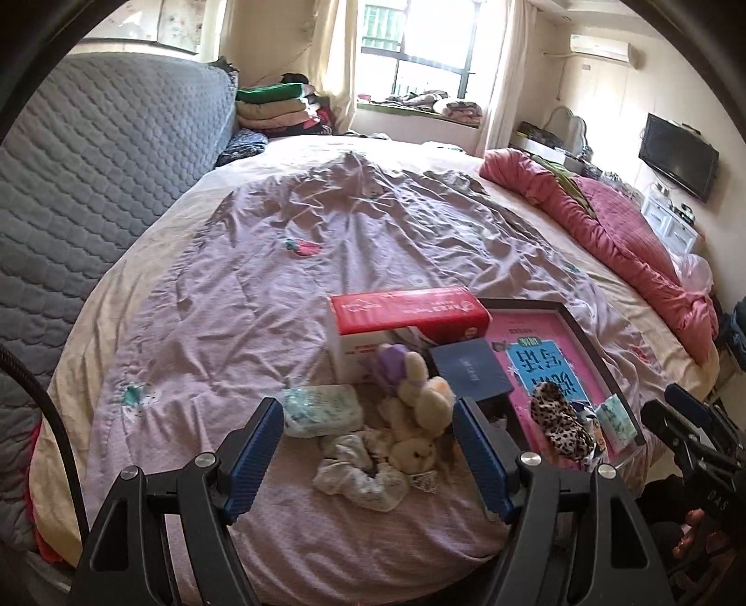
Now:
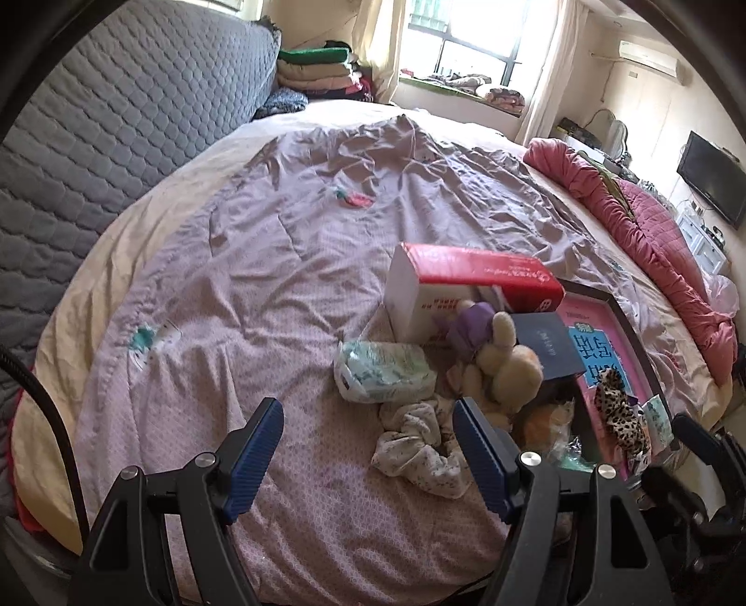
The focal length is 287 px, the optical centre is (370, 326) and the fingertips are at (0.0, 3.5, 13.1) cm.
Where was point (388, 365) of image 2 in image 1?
[322, 405]
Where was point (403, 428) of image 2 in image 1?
[336, 455]
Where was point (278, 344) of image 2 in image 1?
[237, 393]
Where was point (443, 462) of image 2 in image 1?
[369, 481]
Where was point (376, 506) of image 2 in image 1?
[320, 519]
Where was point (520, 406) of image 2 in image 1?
[441, 430]
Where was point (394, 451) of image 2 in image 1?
[328, 474]
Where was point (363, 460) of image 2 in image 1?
[308, 482]
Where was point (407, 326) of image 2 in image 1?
[341, 369]
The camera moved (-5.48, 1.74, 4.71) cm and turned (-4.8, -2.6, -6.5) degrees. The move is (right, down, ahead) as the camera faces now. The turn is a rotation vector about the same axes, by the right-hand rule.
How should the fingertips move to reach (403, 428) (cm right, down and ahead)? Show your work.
Match in image 1: (336, 455)
Lens distortion: too large to triangulate
Depth by eye ≈ 20.0 cm
Right of the camera ≈ 2.4 cm
Down from the camera ≈ 7.5 cm
Offset = (right, down, depth) - fingertips = (2.4, 7.5, 20.0) - (0.0, 3.5, 13.1) = (2.4, 4.0, 6.9) cm
Is that point where the fingertips would close? no
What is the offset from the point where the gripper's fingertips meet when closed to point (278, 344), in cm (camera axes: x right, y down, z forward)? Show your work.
Match in image 1: (237, 393)
Lens distortion: too large to triangulate
Depth by eye ≈ 24.3 cm
Right of the camera ≈ -8.1 cm
Down from the camera ≈ 1.6 cm
Offset = (right, down, depth) - fingertips = (-8.1, 1.6, 24.3) - (0.0, 3.5, 13.1) = (-8.1, -1.9, 11.2) cm
Is that point where the fingertips would close? no
